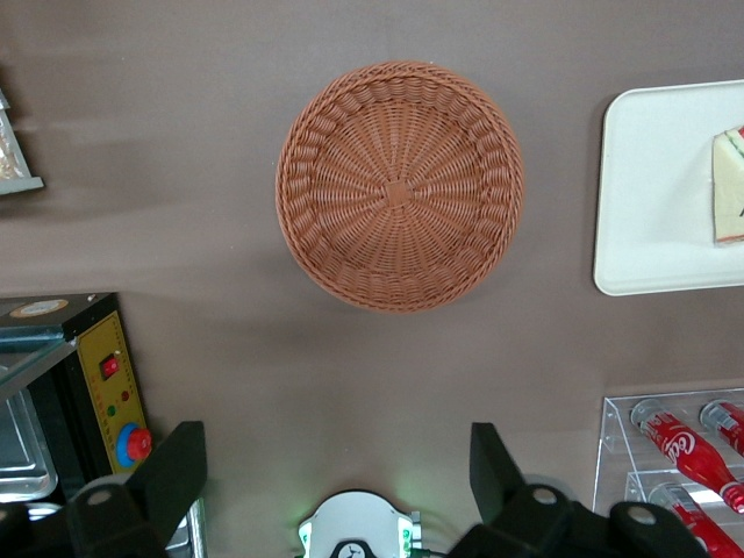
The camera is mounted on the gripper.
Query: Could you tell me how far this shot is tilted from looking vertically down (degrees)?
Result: 17°
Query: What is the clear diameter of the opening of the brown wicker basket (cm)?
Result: 27 cm
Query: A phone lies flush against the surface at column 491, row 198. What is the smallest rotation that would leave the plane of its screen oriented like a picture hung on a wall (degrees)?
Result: 36°
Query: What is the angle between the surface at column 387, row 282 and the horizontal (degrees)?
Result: 48°
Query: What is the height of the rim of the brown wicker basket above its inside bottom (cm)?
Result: 5 cm
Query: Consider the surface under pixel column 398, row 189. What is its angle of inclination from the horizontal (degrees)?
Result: 0°
